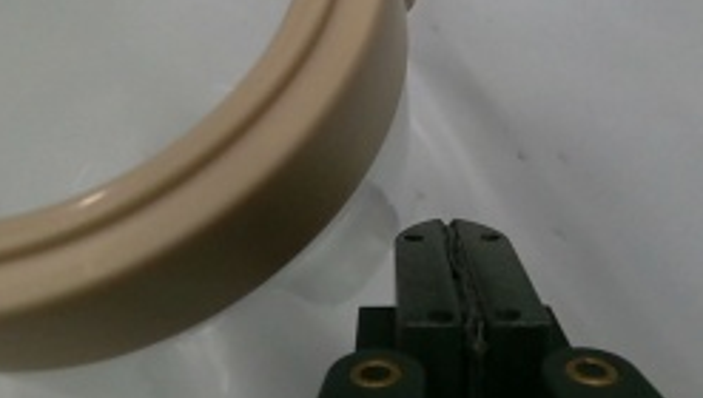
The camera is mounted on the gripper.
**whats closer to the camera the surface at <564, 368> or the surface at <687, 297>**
the surface at <564, 368>

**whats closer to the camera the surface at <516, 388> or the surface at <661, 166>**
the surface at <516, 388>

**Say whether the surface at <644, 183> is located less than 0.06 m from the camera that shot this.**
nope

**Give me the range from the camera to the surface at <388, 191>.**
about 0.152 m

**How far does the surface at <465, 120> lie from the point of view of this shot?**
about 0.161 m

